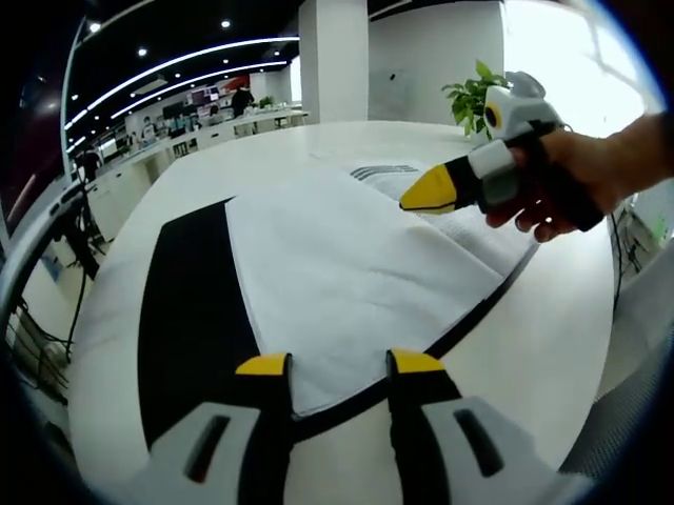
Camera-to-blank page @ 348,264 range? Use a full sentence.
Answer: Looking through the camera, the blank page @ 348,264 is about 18.1 cm away.
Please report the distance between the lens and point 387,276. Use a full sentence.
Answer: The photo places point 387,276 at a depth of 16.8 cm.
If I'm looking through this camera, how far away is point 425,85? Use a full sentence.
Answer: The distance from the camera to point 425,85 is 211.9 cm.
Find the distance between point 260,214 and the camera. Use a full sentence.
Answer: Point 260,214 appears at a camera distance of 25.6 cm.
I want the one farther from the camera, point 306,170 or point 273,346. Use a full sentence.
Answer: Out of point 306,170 and point 273,346, the one further from the camera is point 306,170.
